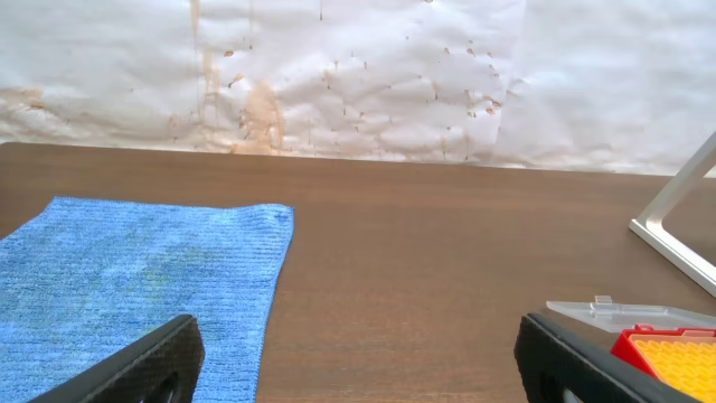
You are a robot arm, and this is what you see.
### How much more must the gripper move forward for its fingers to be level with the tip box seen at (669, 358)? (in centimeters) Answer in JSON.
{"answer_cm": 10.5}

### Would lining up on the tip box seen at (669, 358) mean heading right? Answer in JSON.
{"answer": true}

